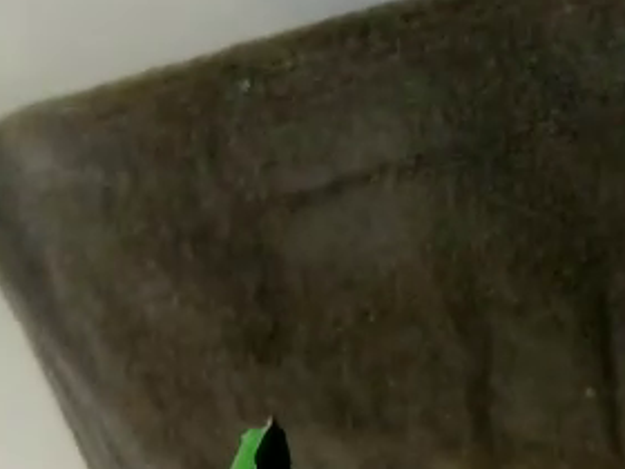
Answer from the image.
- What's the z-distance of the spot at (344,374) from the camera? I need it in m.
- Depth: 0.167 meters.
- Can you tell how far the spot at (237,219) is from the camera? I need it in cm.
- About 15.8 centimeters.
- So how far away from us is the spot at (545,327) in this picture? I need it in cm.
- Around 15.4 centimeters.
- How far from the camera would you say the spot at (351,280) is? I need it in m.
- About 0.158 meters from the camera.
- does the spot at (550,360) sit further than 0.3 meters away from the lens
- No.
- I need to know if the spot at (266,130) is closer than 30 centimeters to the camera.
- Yes.
